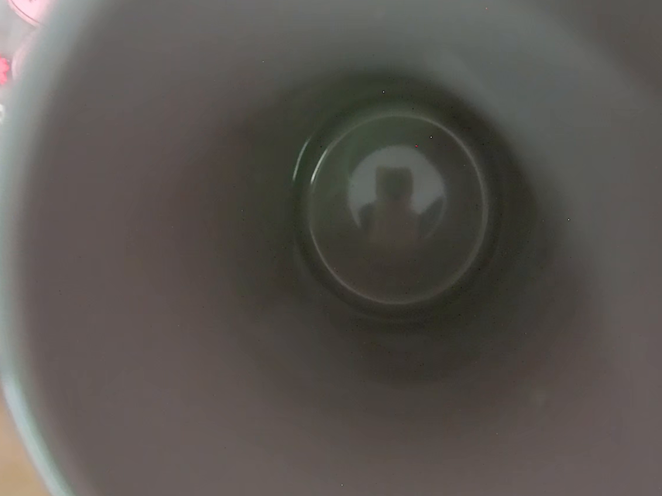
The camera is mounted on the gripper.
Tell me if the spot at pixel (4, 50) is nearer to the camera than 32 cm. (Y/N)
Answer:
Y
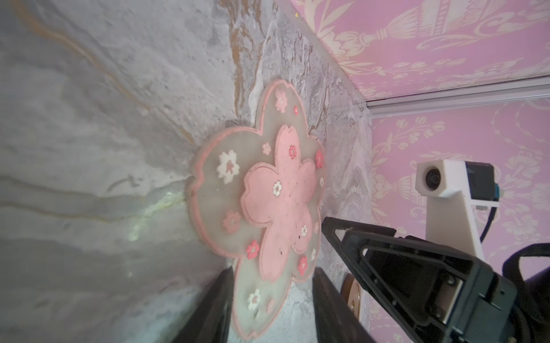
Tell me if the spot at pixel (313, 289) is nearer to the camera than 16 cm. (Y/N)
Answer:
Y
